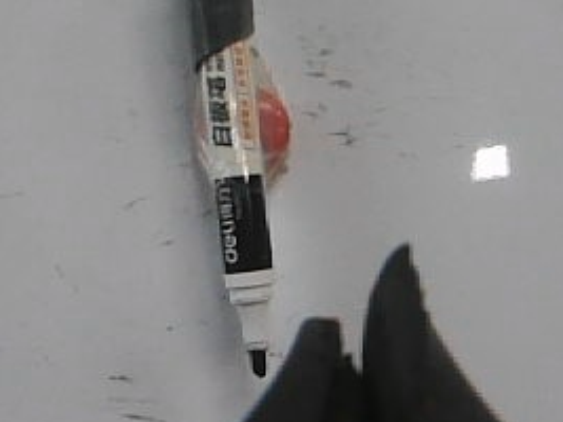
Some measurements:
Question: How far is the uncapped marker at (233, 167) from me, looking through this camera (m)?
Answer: Around 0.304m.

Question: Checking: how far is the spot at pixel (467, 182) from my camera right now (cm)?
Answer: Around 32.1cm.

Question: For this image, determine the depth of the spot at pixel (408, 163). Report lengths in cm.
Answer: Around 32.5cm.

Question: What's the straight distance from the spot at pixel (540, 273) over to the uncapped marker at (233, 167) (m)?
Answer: Around 0.101m.

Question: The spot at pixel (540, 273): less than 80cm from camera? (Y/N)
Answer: Y.

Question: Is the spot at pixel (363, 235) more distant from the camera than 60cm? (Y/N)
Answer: N.

